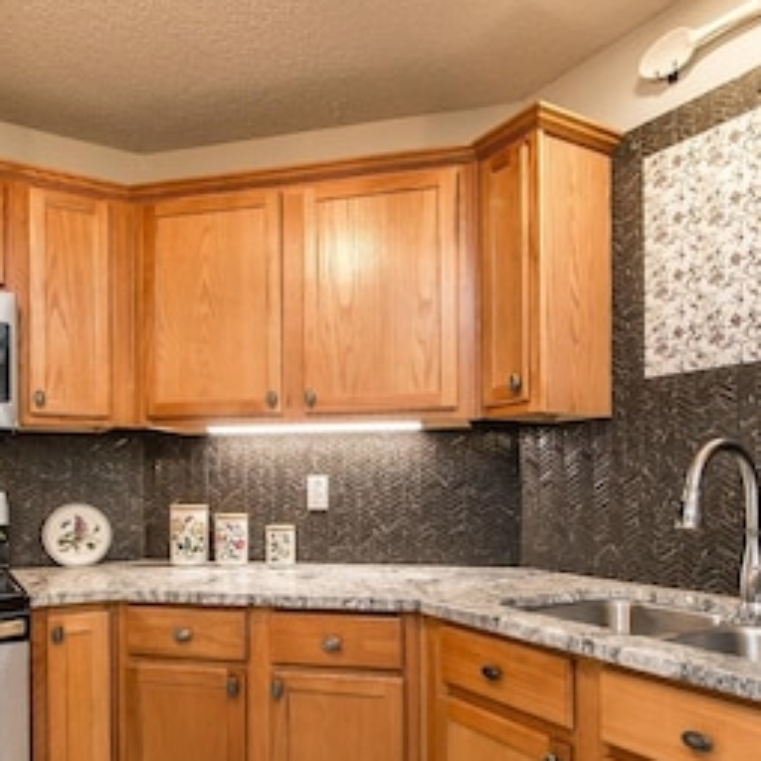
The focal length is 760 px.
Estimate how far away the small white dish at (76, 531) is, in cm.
276.0
